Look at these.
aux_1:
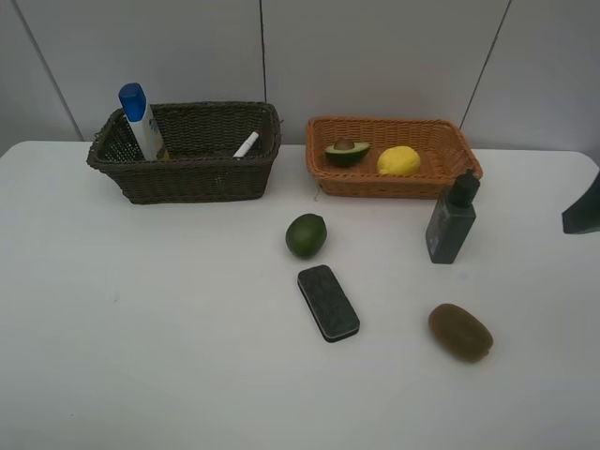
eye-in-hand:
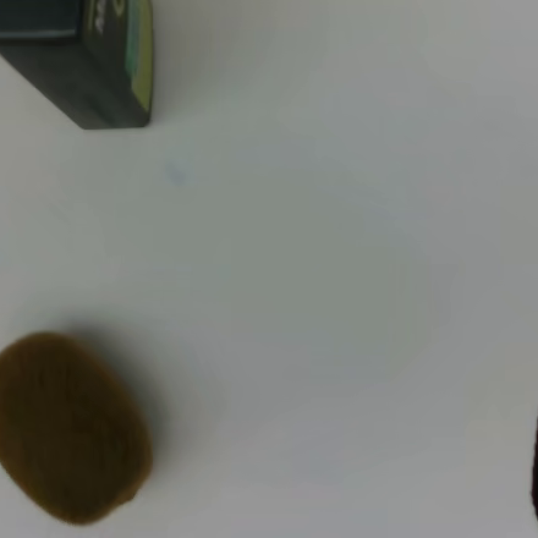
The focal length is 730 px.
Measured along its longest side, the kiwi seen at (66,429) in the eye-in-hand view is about 80 millimetres.
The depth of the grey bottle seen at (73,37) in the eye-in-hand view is 235 millimetres.
